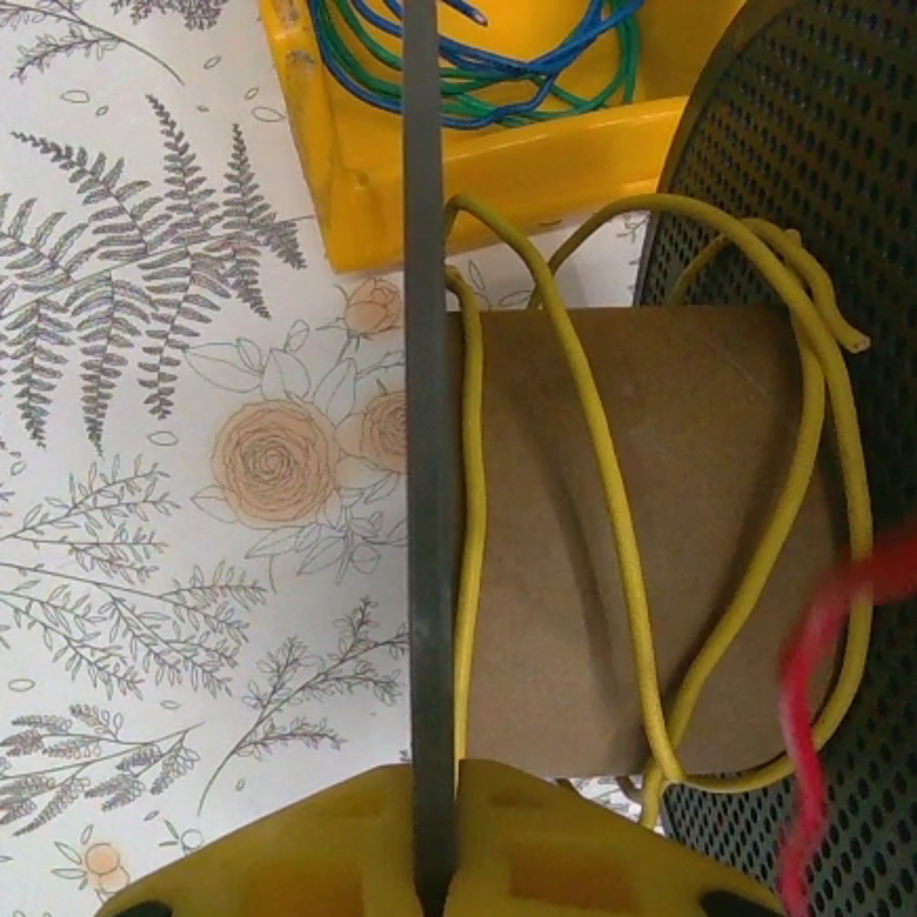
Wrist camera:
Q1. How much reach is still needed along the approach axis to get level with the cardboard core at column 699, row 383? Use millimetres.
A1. 46 millimetres.

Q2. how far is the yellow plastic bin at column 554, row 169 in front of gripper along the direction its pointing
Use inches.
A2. 6.7 inches.

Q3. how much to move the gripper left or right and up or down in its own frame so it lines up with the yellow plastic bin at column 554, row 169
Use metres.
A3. 0.034 metres to the right, 0.057 metres up.

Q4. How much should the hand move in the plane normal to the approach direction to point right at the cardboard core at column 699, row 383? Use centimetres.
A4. 3.9 centimetres to the right, 3.6 centimetres up.

